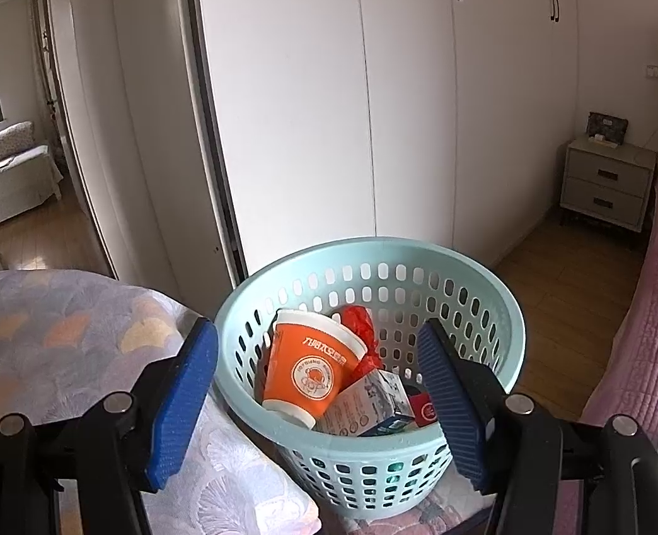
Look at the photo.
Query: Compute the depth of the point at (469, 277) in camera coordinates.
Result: Approximately 37.9 centimeters.
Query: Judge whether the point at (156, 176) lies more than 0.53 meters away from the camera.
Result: yep
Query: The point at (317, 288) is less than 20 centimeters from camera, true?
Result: nope
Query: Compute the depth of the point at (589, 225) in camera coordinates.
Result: It's 178.2 centimeters away.
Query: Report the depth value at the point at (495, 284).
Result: The depth is 34.4 centimeters.
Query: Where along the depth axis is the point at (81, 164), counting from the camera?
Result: The point at (81, 164) sits about 93.1 centimeters away.
